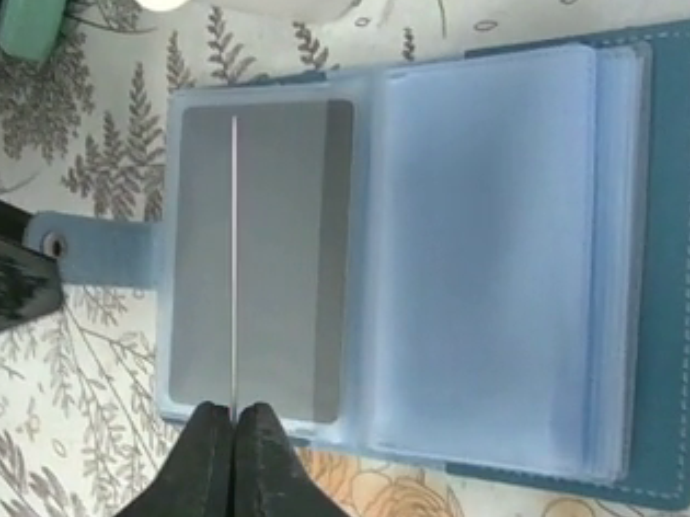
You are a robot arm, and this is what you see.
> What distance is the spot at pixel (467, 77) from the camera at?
Approx. 9.1 inches
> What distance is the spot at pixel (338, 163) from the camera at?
Approx. 10.0 inches
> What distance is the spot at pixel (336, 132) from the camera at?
Approx. 10.0 inches
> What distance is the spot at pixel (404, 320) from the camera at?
Approx. 9.4 inches
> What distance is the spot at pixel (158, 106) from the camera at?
Approx. 12.2 inches
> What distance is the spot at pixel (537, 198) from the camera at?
Approx. 8.7 inches
